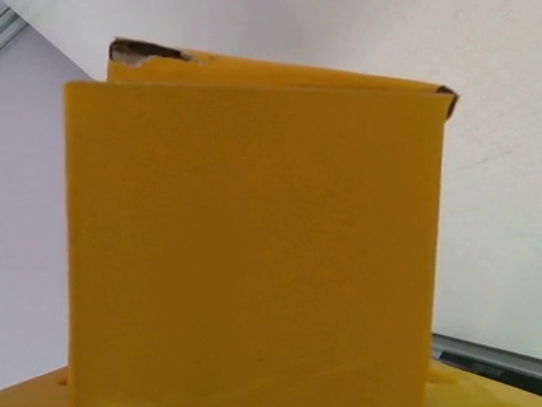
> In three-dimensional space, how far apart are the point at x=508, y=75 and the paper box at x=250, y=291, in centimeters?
Approximately 17.9 centimeters.
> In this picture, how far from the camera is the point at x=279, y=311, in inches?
Approximately 2.4 inches.
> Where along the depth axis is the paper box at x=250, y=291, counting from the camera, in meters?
Approximately 0.060 meters.
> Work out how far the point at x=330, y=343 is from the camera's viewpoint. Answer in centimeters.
Approximately 6.2 centimeters.
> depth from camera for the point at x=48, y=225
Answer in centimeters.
Approximately 74.1 centimeters.
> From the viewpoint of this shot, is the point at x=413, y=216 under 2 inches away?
No.
